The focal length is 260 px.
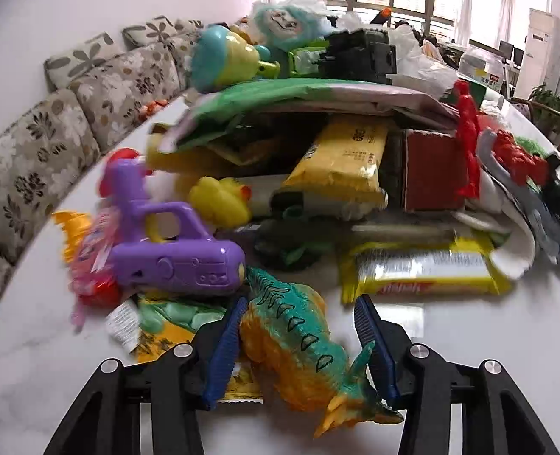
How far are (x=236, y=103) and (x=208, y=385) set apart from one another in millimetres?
133

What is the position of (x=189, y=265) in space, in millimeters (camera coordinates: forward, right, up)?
(115, -42, -17)

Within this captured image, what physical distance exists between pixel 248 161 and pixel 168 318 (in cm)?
10.2

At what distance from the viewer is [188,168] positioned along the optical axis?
16.8 centimetres

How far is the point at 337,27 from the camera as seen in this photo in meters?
0.18

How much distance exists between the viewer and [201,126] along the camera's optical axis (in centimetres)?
14.2

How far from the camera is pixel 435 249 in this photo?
14.6 cm

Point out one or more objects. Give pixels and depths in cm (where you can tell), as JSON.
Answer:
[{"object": "small yellow packet", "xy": [239, 383], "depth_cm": 10.0}, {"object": "yellow snack wrapper", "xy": [424, 271], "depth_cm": 13.6}, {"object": "white table", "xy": [513, 366]}, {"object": "orange-and-teal toy dinosaur", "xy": [301, 345], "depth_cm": 8.6}, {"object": "floral sofa", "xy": [25, 167]}]

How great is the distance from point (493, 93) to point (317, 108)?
0.44 metres

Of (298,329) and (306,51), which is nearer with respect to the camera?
(298,329)

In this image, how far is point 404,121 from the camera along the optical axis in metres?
0.14

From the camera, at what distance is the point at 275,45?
0.19 m

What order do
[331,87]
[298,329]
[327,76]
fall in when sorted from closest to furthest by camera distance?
1. [298,329]
2. [331,87]
3. [327,76]

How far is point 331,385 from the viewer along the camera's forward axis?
0.07 m

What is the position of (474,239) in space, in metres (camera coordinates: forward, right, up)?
(0.147, 0.137, -0.007)

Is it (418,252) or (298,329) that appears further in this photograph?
(418,252)

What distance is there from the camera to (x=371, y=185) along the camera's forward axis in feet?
0.38

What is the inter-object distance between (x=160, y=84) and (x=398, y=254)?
1803 millimetres
